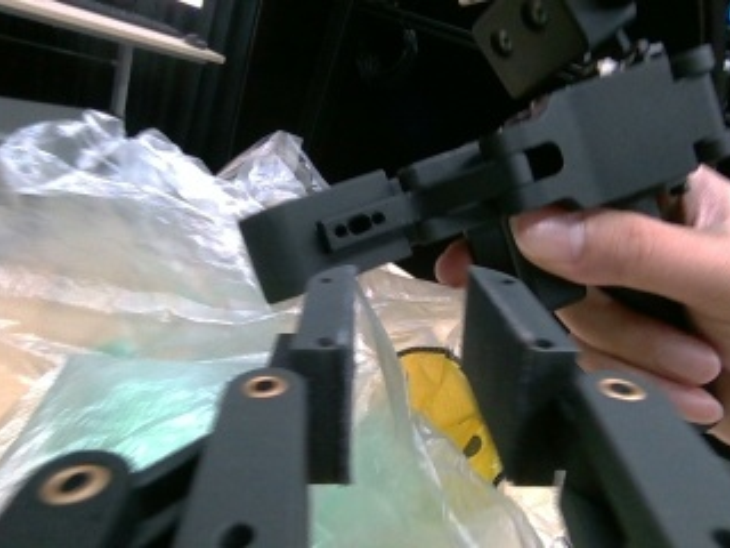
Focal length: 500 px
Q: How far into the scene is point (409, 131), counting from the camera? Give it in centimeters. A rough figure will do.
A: 152 centimeters
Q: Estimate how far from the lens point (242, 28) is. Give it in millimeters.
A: 2374 millimeters
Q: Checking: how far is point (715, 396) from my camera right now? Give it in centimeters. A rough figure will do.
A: 16 centimeters
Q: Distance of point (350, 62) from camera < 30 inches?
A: no
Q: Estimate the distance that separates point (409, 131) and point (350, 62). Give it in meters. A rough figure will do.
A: 0.31 meters
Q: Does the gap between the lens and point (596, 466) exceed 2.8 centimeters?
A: yes
